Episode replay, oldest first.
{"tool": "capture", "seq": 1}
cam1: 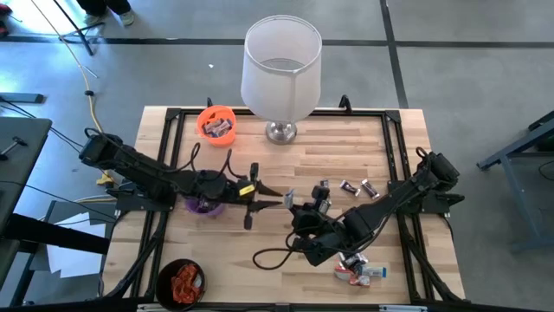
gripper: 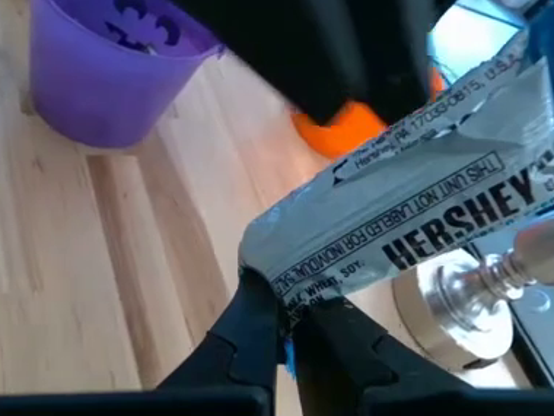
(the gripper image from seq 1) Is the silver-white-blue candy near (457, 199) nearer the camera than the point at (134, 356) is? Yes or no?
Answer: yes
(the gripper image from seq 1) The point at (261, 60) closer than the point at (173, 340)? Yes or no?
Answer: yes
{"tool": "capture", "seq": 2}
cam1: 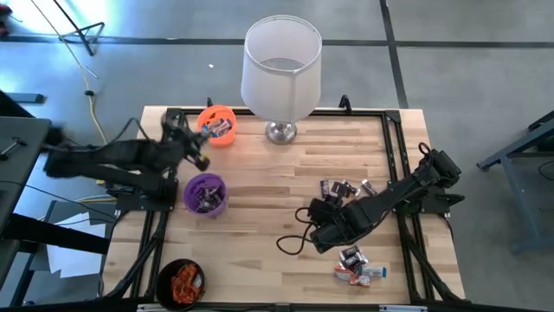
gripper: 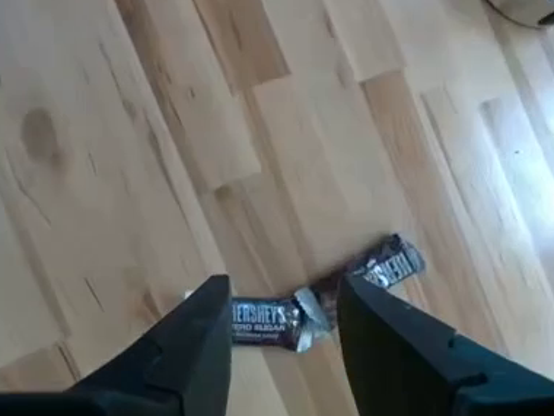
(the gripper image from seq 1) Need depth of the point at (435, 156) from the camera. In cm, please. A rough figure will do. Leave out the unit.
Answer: 8
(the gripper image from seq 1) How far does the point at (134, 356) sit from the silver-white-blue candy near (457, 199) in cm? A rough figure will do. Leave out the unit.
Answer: 28
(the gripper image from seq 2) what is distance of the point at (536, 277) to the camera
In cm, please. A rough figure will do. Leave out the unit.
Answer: 36
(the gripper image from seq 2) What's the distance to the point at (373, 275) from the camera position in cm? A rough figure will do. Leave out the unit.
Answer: 29
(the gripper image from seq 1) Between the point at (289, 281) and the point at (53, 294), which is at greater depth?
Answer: point at (53, 294)
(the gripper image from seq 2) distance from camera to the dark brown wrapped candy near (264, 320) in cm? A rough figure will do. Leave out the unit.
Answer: 26
